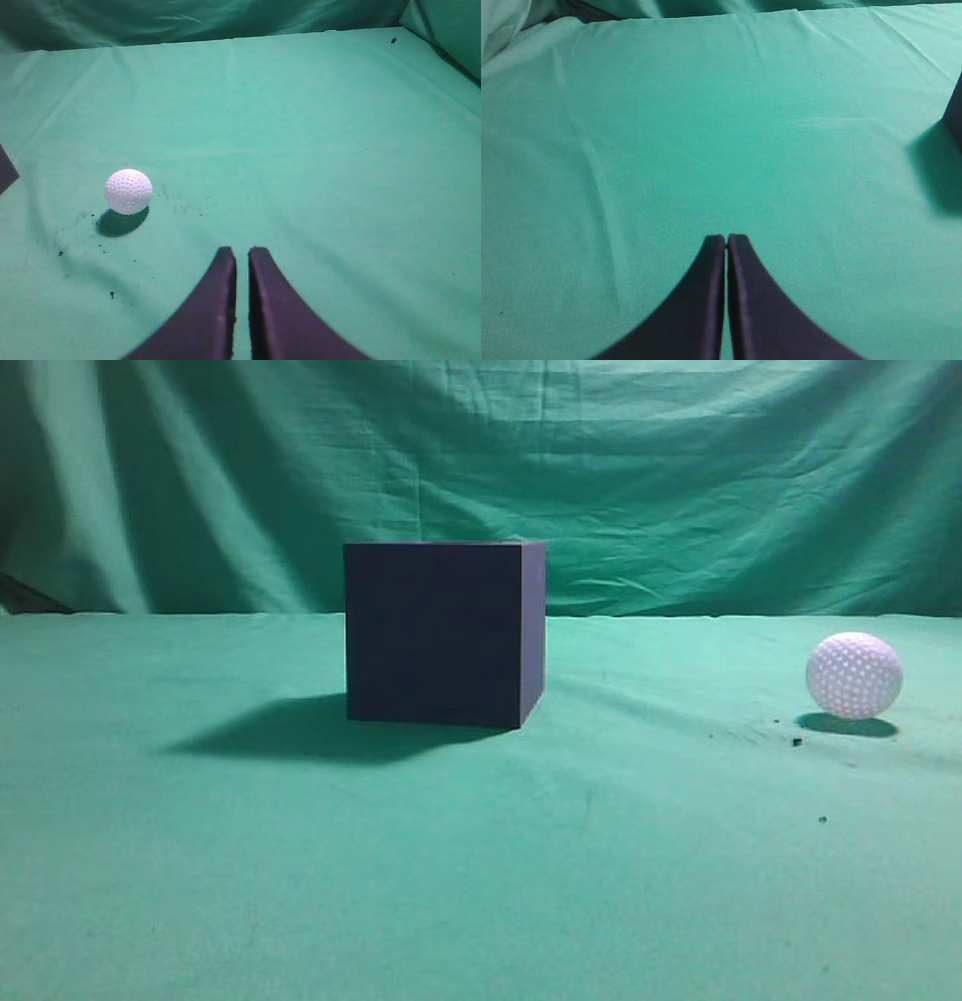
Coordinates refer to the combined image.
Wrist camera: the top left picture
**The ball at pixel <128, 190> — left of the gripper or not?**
yes

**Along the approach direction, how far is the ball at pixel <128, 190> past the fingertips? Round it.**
17 centimetres

